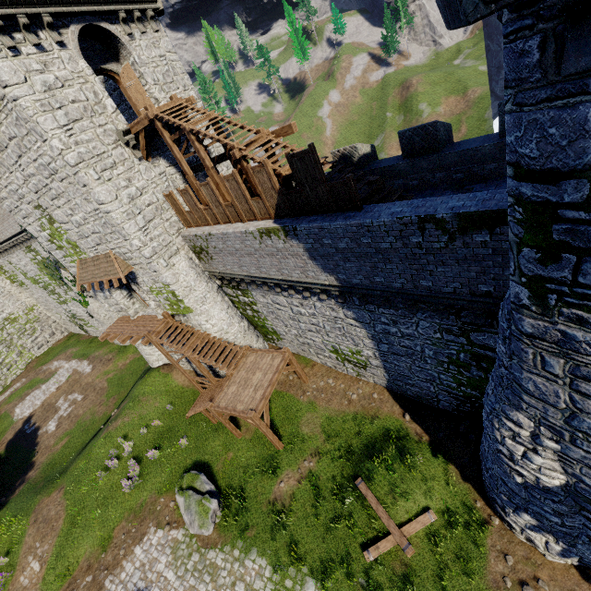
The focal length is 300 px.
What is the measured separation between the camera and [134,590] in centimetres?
1336

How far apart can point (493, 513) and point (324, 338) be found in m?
9.39

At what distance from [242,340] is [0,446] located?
2635cm

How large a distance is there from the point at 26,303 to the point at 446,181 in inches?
1915

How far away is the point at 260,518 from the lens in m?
13.4

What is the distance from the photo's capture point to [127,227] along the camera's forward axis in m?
14.6

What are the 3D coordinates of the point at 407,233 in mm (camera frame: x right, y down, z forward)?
(2963, -1646, 7805)

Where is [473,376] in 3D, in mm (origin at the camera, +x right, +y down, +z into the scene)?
(6467, 2939, 10750)

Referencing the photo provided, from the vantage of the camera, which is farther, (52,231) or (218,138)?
(52,231)

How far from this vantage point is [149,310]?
20.8 m

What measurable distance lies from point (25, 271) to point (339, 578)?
40270 millimetres

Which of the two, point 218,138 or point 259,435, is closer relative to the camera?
point 218,138

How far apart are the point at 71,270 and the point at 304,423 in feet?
60.8

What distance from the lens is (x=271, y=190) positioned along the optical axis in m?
10.8

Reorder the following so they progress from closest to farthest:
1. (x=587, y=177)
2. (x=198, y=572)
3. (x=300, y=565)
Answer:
(x=587, y=177)
(x=300, y=565)
(x=198, y=572)

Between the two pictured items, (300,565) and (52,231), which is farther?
(52,231)

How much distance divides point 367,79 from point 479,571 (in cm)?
8061

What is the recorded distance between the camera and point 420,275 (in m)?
8.48

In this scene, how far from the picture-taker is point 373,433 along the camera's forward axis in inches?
560

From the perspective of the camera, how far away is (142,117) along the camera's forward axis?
1372 centimetres

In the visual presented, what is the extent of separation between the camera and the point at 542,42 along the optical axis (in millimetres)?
3033

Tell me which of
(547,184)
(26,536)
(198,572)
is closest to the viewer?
(547,184)

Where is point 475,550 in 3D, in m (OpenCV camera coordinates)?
(6.04, 8.59, 9.94)
